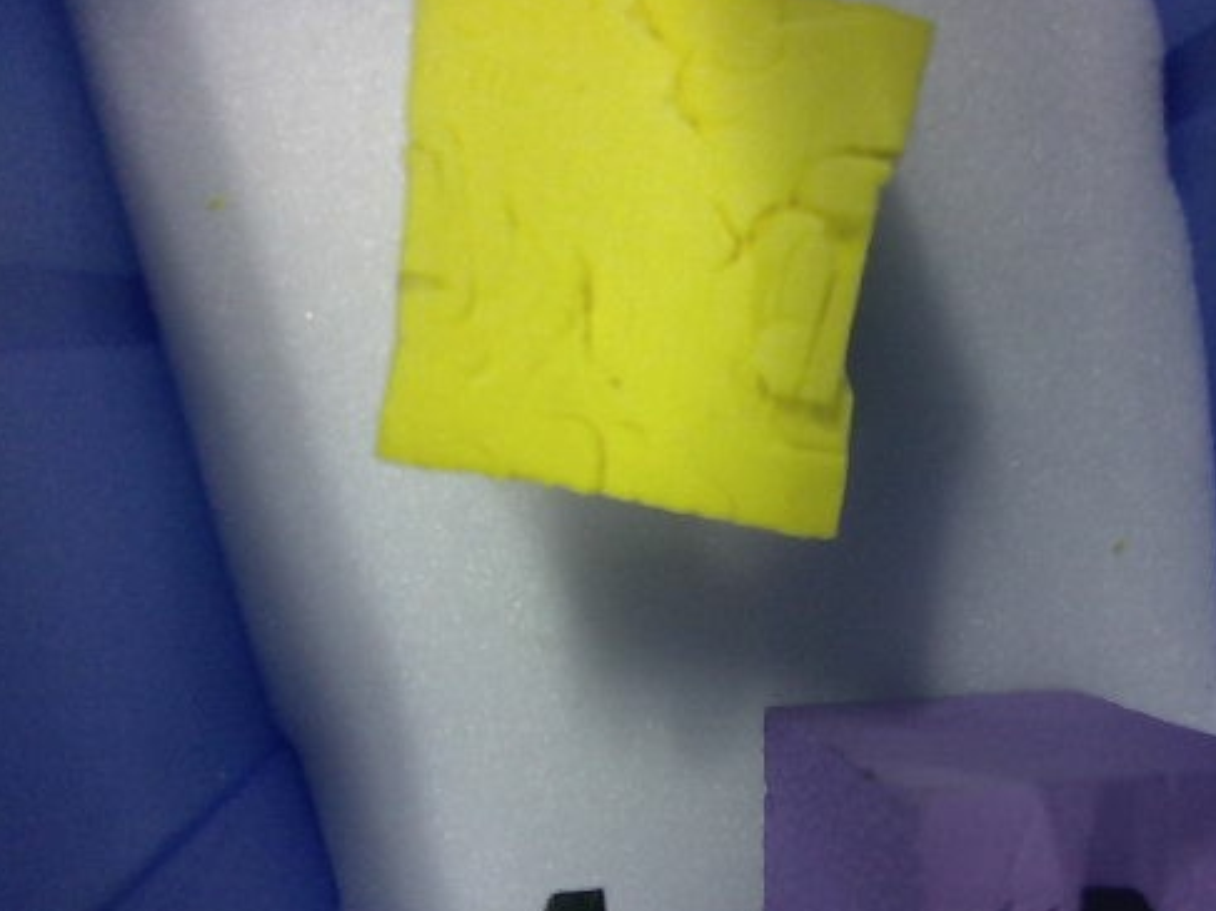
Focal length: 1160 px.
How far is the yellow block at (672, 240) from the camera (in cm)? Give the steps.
True size ≈ 5.3 cm
Edges: (407, 189), (863, 277)
Size in the image = √((863 − 407)² + (277 − 189)²) = 464 px
Distance = focal length × true size ÷ size in the image = 1160 × 5.3 ÷ 464 = 13.2 cm
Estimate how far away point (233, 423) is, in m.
0.19
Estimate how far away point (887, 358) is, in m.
0.20
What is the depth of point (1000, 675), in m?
0.20
